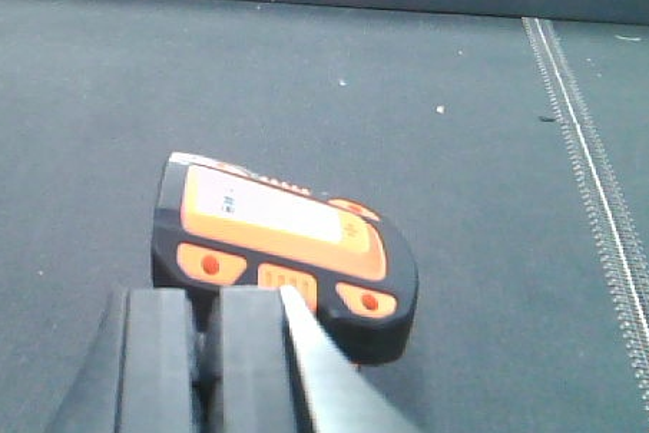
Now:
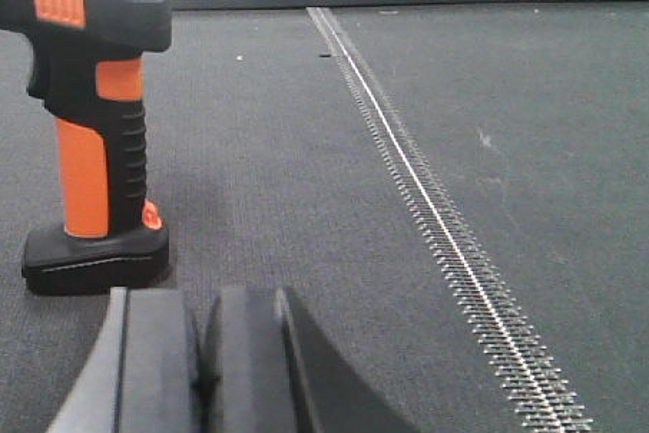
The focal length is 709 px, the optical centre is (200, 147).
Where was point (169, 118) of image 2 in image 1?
hidden
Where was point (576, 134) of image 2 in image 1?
out of view
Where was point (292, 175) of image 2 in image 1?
[508, 350]
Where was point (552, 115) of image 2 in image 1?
out of view
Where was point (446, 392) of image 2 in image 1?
out of view
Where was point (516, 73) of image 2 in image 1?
out of view
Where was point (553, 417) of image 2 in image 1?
out of view
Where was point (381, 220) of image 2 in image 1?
out of view
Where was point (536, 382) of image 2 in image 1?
out of view
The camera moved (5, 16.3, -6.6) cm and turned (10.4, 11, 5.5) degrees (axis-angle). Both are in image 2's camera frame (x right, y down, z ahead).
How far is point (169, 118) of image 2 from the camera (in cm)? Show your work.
Match in image 1: hidden, so can't triangulate
Estimated depth ~ 58.5 cm
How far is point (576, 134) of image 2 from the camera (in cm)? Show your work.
Match in image 1: out of view, so can't triangulate
Estimated depth ~ 53.8 cm
